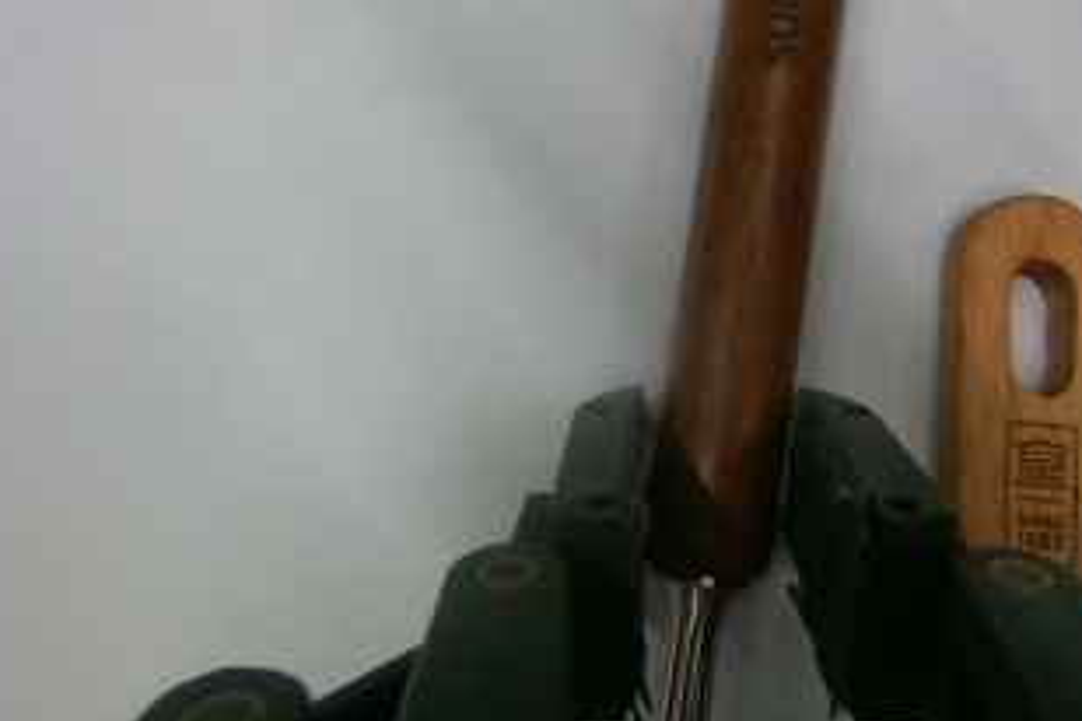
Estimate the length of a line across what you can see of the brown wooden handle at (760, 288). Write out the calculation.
Real span ≈ 1.4 cm
Edge pixels: (689, 280), (804, 294)
Apparent span = √((804 - 689)² + (294 - 280)²) = 116 px
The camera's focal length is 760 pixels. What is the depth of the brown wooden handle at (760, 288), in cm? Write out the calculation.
Depth = focal length · real span / apparent span = 760 · 1.4 / 116 = 9.2 cm
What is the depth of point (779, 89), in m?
0.088
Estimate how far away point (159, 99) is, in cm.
11.1
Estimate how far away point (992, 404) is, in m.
0.108
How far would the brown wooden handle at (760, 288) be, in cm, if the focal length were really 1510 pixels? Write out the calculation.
Depth = focal length · real span / apparent span = 1510 · 1.4 / 116 = 18.2 cm
